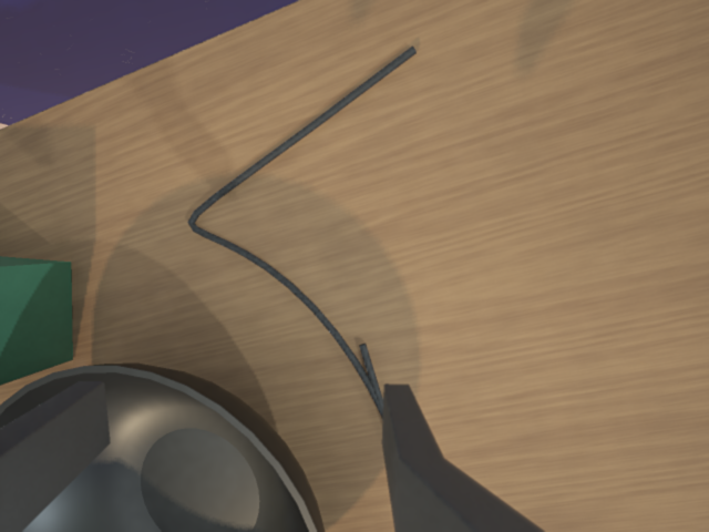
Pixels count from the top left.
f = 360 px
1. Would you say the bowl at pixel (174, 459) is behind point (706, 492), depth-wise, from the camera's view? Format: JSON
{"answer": true}
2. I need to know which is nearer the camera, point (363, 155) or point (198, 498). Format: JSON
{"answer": "point (363, 155)"}
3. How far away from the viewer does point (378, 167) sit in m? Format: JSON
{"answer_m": 0.181}
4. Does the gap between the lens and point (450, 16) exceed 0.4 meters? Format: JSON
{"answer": false}
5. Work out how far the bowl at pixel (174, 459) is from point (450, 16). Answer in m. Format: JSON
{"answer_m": 0.282}
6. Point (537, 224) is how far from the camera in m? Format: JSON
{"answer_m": 0.170}
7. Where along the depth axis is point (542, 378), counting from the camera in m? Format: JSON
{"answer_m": 0.175}
